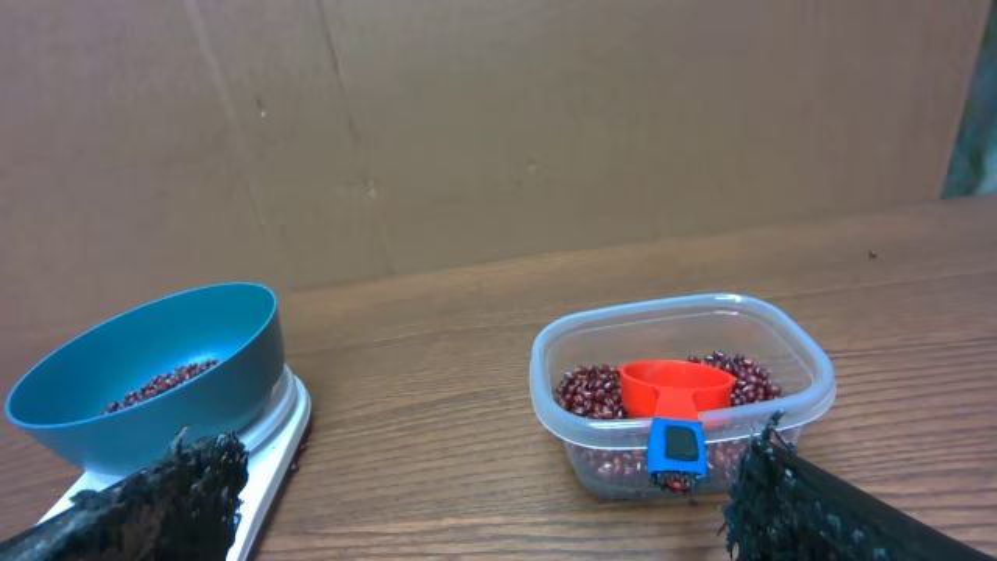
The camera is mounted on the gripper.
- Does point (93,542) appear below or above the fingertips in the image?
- Below
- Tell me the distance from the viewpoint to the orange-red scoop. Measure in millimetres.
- Roughly 267 millimetres
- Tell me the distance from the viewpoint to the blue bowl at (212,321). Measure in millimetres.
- Roughly 431 millimetres
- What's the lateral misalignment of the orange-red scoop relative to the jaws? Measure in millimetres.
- Right by 96 millimetres
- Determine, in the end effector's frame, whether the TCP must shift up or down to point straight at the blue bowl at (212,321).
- Down
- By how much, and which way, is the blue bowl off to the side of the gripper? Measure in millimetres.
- Left by 243 millimetres
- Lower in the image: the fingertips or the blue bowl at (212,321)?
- The fingertips
